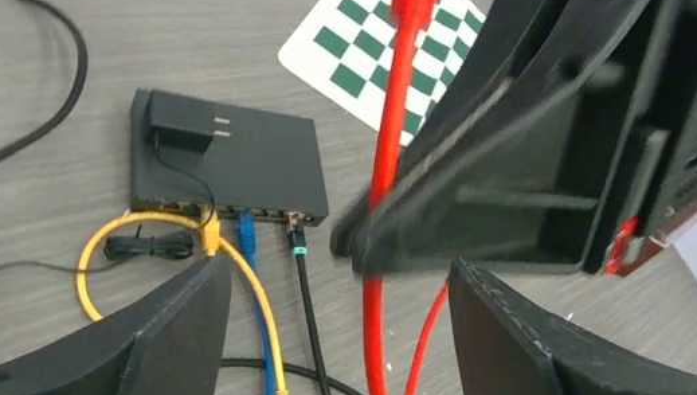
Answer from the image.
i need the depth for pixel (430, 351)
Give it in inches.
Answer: 19.9
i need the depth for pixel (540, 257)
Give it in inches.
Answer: 7.4
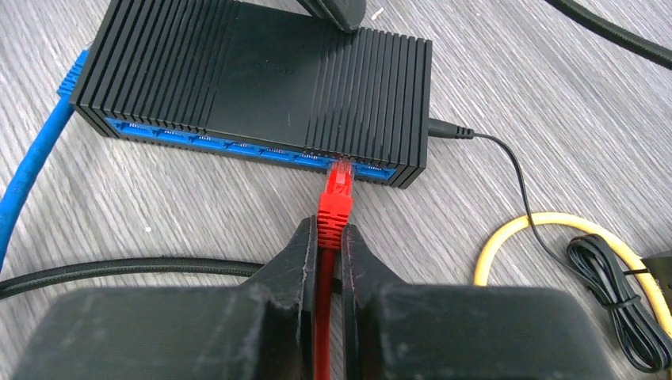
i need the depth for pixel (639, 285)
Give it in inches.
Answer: 6.7
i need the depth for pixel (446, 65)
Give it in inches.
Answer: 7.5
